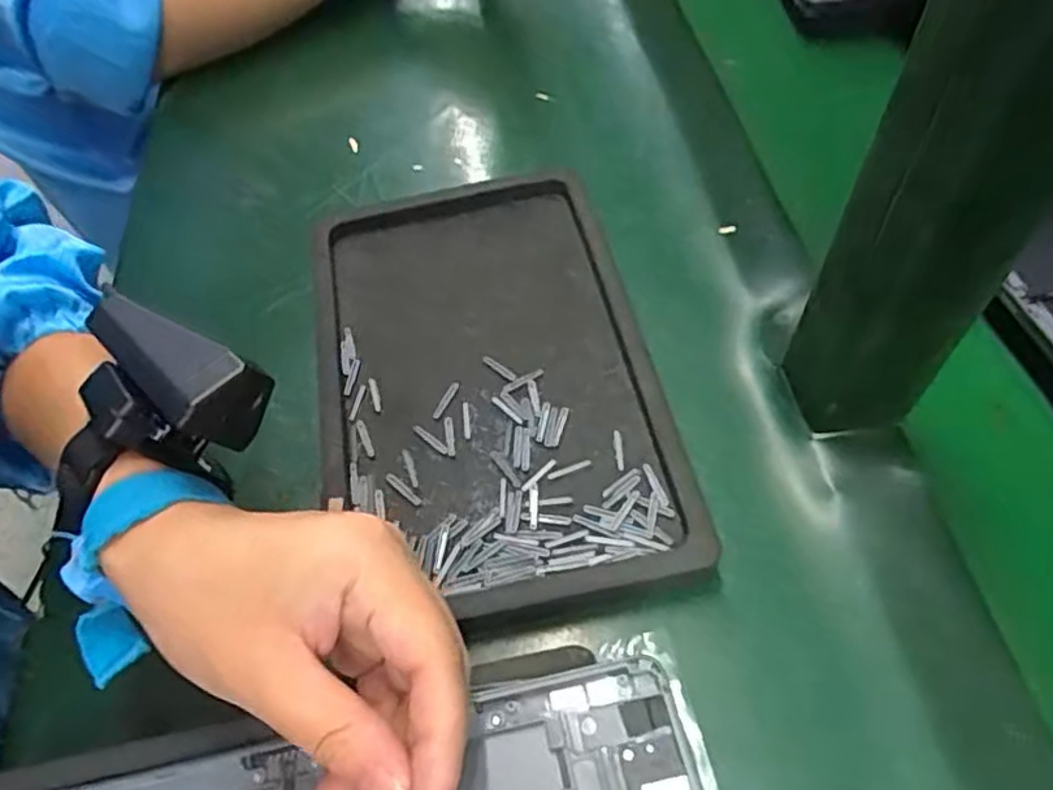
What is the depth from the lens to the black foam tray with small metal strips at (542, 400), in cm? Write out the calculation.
Edge pixels: (511, 178), (511, 613)
Real span across the view ~ 21.0 cm
Span in pixels = 613 - 178 = 435 px
Focal length ~ 740 px
Distance from the camera = focal length * real span / span in pixels = 740 * 21.0 / 435 = 35.7 cm
